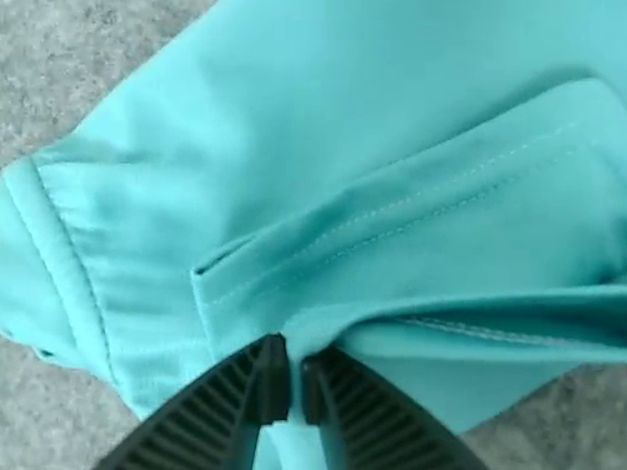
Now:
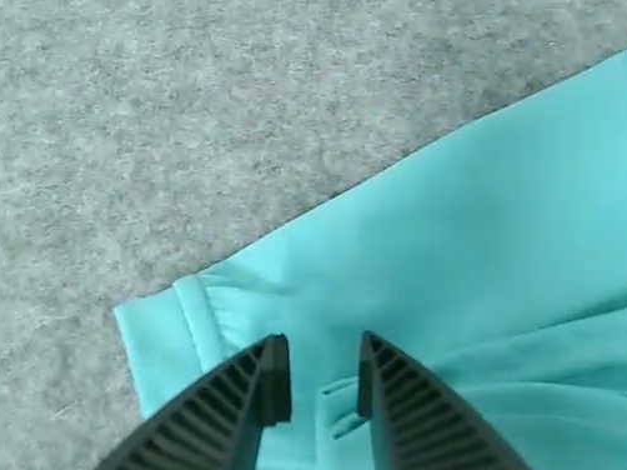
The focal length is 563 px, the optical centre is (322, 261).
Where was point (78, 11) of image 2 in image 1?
out of view
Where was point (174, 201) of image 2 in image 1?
[3, 76]
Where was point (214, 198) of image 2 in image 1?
[48, 63]
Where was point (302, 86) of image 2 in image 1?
out of view
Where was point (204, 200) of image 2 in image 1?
[37, 68]
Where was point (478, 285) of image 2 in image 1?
[359, 118]
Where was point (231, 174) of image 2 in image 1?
[63, 30]
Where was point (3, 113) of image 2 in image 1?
out of view
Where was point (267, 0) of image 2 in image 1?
out of view
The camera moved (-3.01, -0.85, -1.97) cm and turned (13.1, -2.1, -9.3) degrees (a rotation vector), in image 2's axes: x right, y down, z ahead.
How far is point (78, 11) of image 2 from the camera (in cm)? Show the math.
Same point in image 1: out of view, so can't triangulate
Estimated depth ~ 22.9 cm
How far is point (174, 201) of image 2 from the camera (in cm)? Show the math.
Same point in image 1: (3, 76)
Lens distortion: small
Without the rotation = (3, 76) rotated by (-13.1, 2.1, 9.3) degrees = (67, 169)
Disparity in x = 67 - 174 = -107 px
Pixels from centre = 67 - 322 = -255 px
Depth = (focal length * move right - pixels from centre * move ahead) / disparity = (563 * (-3.01) - (-255) * (-1.97)) / (-107) = (-1694.63 - 502.35) / (-107) = -2196.98 / (-107) = 20.5 cm
